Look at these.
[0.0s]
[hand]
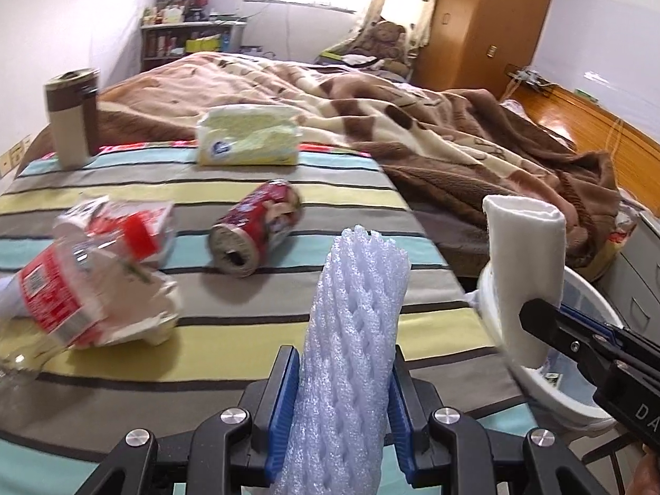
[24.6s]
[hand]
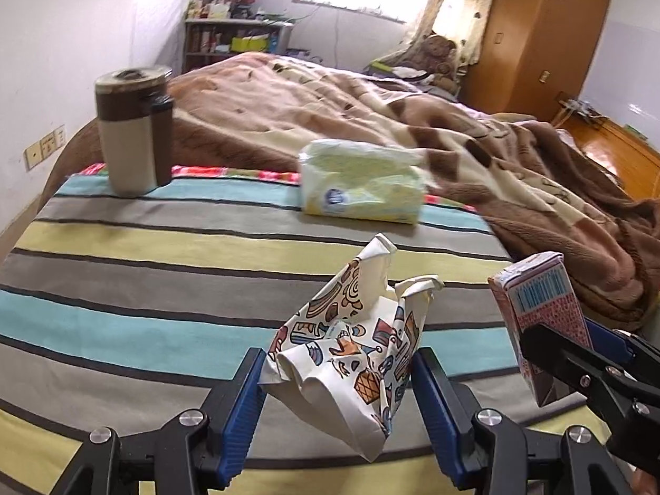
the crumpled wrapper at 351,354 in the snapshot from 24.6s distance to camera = 10.0 cm.
